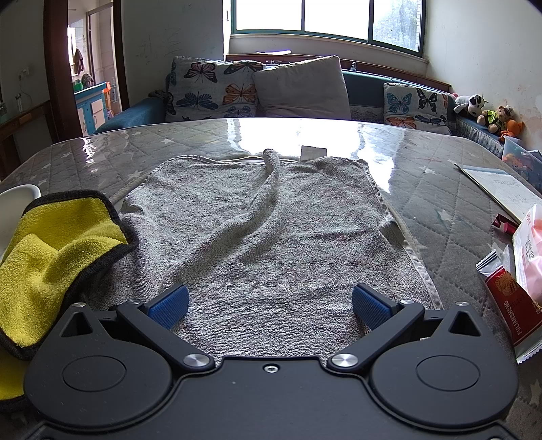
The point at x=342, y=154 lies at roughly 12.9 in from the camera.
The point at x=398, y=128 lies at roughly 18.1 in from the camera.
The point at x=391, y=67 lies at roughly 73.5 in from the camera.
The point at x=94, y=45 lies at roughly 91.9 in from the camera.
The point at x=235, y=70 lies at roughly 52.3 in from the camera.
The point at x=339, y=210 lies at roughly 8.9 in from the camera.
